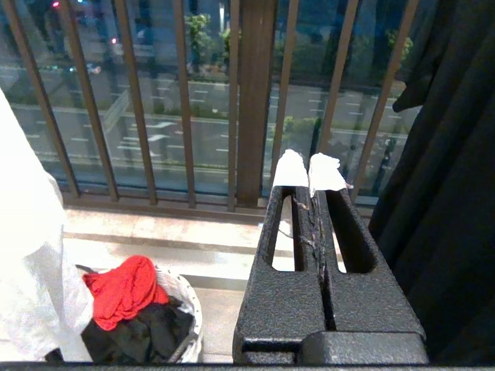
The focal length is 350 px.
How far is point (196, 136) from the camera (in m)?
0.999
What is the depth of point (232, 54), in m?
0.825
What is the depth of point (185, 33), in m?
0.815
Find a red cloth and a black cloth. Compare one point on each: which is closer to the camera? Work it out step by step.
Red cloth: pixel (125, 289), depth ≈ 83.3 cm
Black cloth: pixel (141, 343), depth ≈ 75.6 cm
Compare the depths: 75.6 < 83.3
Closer: black cloth
